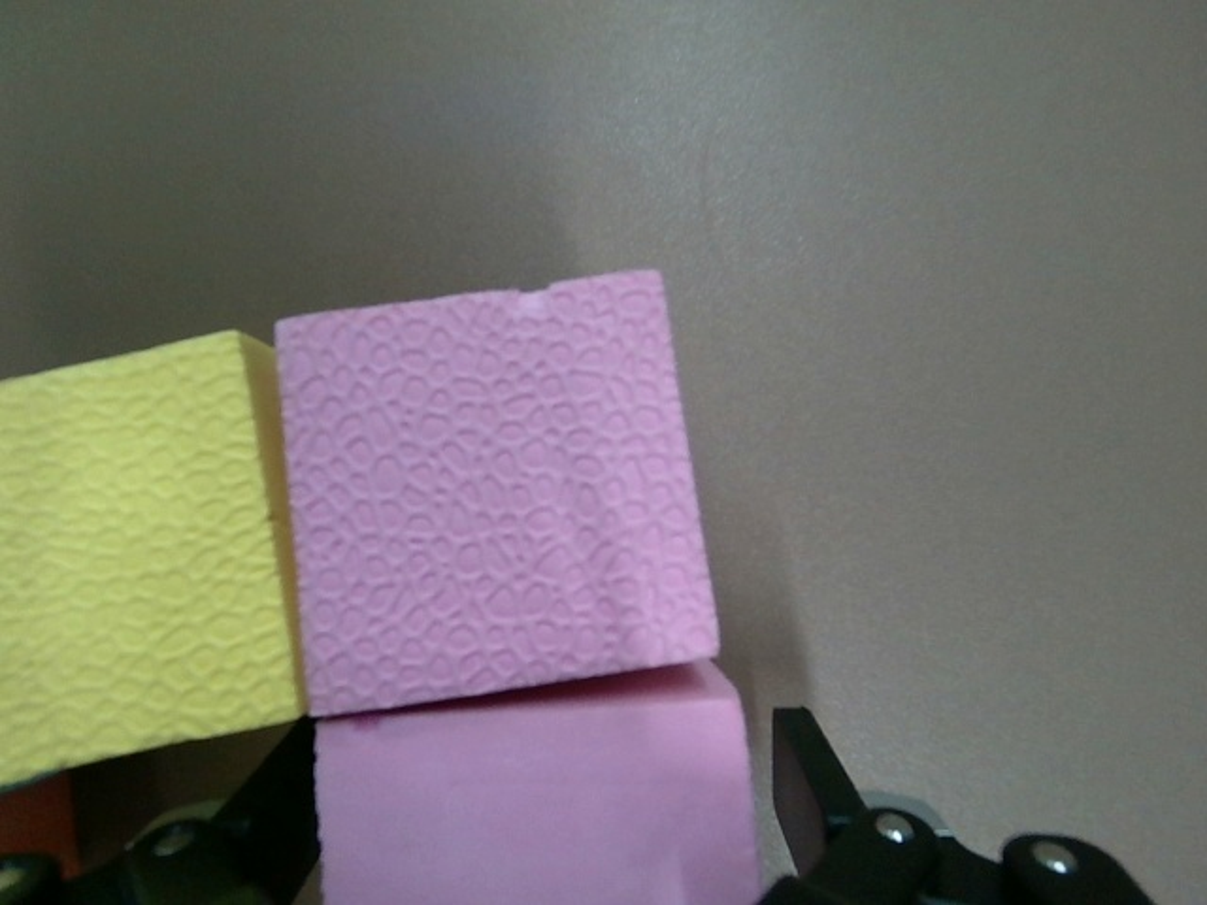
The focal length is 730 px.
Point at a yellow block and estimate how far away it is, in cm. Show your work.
Pixel: (148, 630)
Endpoints: (122, 357), (152, 744)
Apparent size = sqrt((152 - 122)^2 + (744 - 357)^2) = 388 px
Actual size ≈ 5.8 cm
Depth = focal length * actual size / apparent size = 730 * 5.8 / 388 = 10.9 cm
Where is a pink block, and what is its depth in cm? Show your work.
Pixel: (493, 491)
Endpoints: (293, 520), (688, 459)
Apparent size = sqrt((688 - 293)^2 + (520 - 459)^2) = 400 px
Actual size ≈ 6.0 cm
Depth = focal length * actual size / apparent size = 730 * 6.0 / 400 = 10.9 cm
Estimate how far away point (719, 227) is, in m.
0.180
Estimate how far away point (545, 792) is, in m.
0.106
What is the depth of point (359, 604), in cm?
10.7
